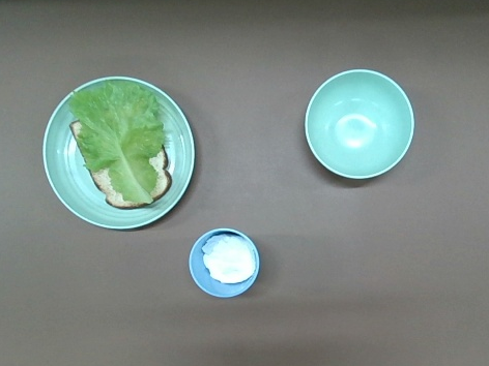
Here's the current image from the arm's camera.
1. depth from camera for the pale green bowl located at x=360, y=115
53 centimetres
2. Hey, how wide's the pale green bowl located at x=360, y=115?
14 centimetres
